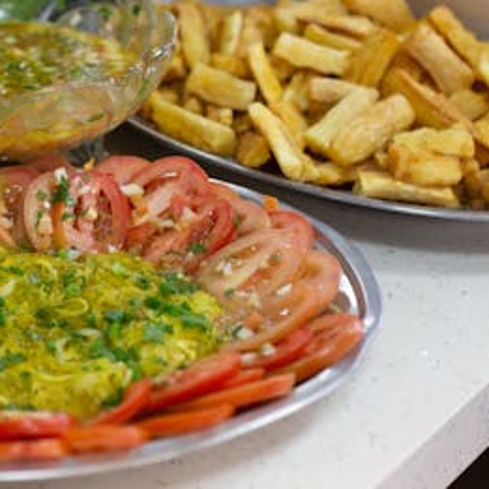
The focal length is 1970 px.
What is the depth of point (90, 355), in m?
1.120
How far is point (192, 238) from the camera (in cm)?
124.8
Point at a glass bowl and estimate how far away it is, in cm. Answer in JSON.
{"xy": [21, 107], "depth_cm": 127.7}
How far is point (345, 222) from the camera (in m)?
1.390
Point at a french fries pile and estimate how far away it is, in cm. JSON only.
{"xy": [366, 102], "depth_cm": 140.1}
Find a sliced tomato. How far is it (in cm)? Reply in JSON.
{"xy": [246, 394], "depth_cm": 109.8}
